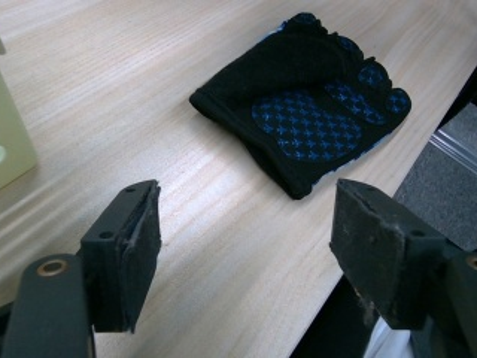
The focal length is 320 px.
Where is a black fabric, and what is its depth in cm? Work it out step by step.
Pixel: (304, 99)
Edges: (256, 46), (350, 160)
Size in the image = √((350 - 256)² + (160 - 46)²) = 148 px
True size ≈ 7.6 cm
Distance = focal length × true size / size in the image = 320 × 7.6 / 148 = 16.4 cm
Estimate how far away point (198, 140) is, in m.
0.152
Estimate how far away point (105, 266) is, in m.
0.067
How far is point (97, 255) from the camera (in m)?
0.067
